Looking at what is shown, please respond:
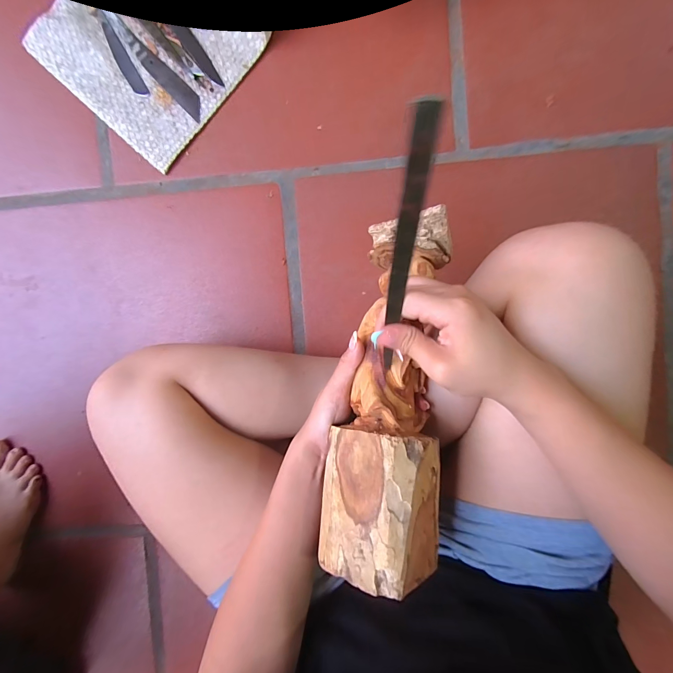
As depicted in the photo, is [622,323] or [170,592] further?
[170,592]

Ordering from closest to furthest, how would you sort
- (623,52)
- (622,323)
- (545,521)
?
(622,323) < (545,521) < (623,52)

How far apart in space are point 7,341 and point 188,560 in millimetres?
455

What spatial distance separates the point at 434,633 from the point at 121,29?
83.7 centimetres

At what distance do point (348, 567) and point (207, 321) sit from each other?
0.366 meters

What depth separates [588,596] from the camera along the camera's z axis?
30.9 cm

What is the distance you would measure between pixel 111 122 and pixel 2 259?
0.909ft

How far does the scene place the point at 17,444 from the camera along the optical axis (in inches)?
20.14

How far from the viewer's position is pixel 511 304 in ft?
0.911

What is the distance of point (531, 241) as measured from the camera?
283 mm

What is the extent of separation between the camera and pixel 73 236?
506 millimetres

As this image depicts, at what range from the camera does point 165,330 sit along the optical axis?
0.493m

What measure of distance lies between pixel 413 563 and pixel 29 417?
604 millimetres

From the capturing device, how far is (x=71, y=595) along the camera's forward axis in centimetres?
53.2

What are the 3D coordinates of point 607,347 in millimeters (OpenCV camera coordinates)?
(208, 9, 252)

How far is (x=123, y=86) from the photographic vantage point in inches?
19.23

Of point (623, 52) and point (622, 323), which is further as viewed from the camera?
point (623, 52)

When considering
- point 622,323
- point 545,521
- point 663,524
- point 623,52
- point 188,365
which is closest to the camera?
point 663,524

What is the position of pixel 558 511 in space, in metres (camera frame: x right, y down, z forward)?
(0.188, 0.148, 0.278)

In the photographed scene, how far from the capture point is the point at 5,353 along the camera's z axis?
514 mm

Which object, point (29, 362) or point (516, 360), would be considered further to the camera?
point (29, 362)

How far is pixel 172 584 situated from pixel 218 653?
1.101 ft

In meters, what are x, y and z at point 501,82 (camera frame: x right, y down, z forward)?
(0.229, -0.353, 0.456)
